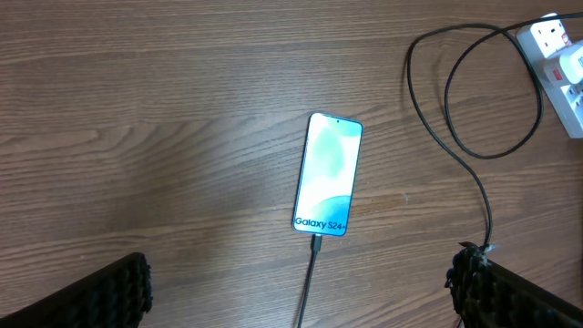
width of the phone? [centimeters] Just the number.
=> 7.6
Measure the phone for me, longest side. [centimeters] Just the number.
=> 15.7
distance camera the phone
[centimeters] Just the number.
=> 39.8
